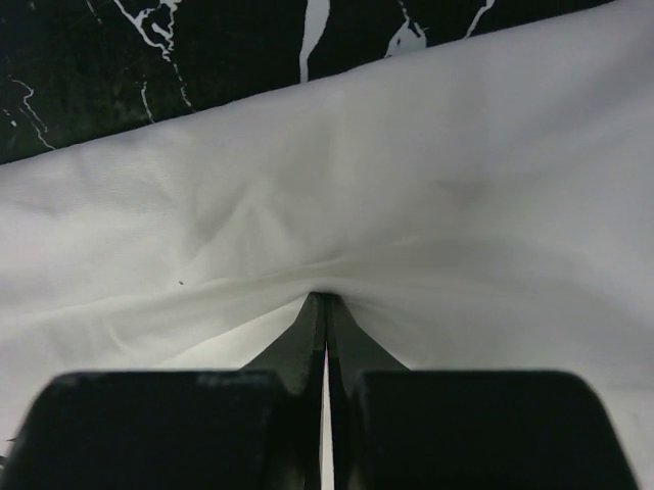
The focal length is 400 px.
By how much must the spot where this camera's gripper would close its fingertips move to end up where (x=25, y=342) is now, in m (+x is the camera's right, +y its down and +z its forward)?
(-0.123, 0.019, 0.012)

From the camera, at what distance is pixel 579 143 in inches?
4.65

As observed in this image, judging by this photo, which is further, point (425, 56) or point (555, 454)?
point (425, 56)

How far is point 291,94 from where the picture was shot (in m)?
0.12

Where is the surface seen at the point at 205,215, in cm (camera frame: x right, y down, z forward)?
(-4.2, -1.1, 13.5)

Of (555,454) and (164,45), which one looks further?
(164,45)

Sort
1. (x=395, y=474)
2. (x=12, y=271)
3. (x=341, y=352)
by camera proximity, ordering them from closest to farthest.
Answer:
(x=395, y=474) → (x=341, y=352) → (x=12, y=271)

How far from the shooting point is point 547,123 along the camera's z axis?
4.59 inches

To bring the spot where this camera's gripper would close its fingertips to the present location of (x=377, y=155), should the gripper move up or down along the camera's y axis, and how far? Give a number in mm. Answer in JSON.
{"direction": "up", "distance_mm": 48}

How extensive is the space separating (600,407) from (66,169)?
0.16 m

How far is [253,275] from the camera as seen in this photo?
14.1 centimetres

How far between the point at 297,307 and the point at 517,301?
77mm

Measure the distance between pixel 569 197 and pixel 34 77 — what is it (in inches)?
6.76

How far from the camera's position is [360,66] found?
0.381 ft

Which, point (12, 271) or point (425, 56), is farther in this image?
point (12, 271)

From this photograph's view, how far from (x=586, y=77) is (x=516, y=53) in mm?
21

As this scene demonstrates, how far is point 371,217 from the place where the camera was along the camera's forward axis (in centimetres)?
13.0

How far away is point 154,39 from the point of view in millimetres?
117

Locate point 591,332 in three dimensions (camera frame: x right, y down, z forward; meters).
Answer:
(0.090, 0.029, 0.138)

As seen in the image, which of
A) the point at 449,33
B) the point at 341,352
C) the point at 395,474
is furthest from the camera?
the point at 449,33

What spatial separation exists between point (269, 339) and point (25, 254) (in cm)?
9.5

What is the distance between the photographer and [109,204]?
0.14 m

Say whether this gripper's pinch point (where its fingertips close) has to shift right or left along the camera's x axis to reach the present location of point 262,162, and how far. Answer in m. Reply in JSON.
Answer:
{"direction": "left", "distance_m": 0.020}

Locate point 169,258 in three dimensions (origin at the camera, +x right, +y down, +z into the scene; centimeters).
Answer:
(-5.7, 0.3, 14.1)

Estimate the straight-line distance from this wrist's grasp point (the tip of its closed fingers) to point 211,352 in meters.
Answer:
0.05

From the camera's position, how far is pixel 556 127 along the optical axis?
11.7 centimetres

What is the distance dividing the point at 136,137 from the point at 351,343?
0.10 meters
